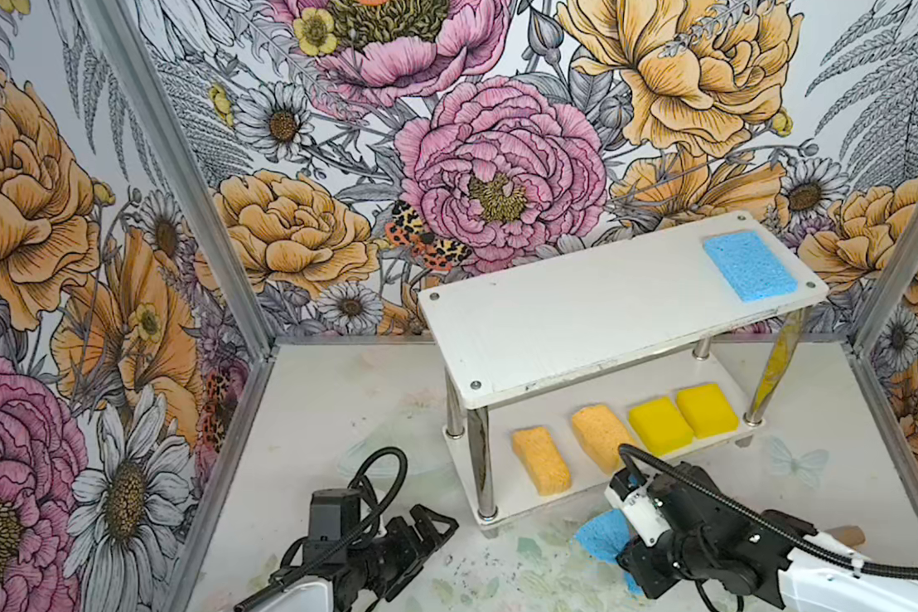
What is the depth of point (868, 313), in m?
1.224
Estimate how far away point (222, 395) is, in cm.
114.0
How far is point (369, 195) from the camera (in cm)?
104.6
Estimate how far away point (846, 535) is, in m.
0.947
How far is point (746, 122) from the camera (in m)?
0.962
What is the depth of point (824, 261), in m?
1.160
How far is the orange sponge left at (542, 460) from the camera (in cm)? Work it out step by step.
Actual span ≈ 12.3 cm
Edges: (524, 426), (561, 494)
Apparent span = √((561 - 524)² + (494 - 426)²) = 77 px
Focal length ≈ 630 px
Depth = focal length · actual span / apparent span = 630 · 12.3 / 77 = 100.6 cm
